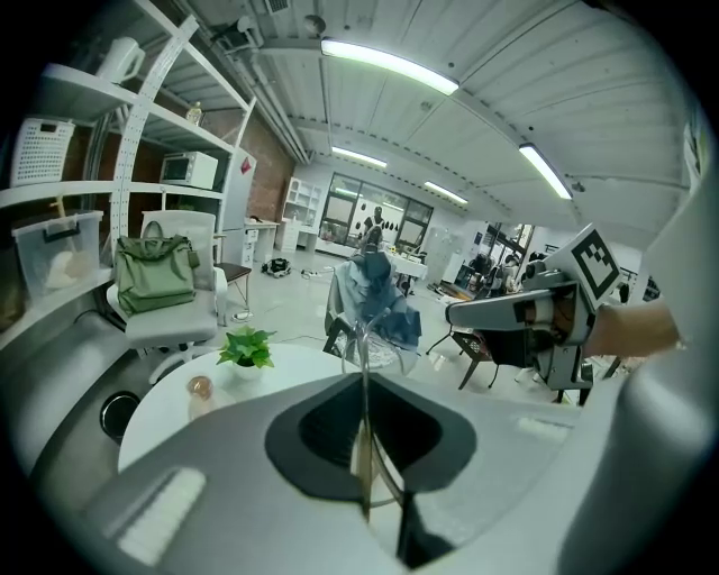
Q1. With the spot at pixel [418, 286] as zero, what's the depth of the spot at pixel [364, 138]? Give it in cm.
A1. My estimate is -170 centimeters.

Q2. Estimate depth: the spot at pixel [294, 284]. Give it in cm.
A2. The spot at pixel [294, 284] sits about 230 centimeters away.

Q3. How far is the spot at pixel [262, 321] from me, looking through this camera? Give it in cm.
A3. Around 138 centimeters.

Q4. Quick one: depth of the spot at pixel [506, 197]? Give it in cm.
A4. Approximately 279 centimeters.

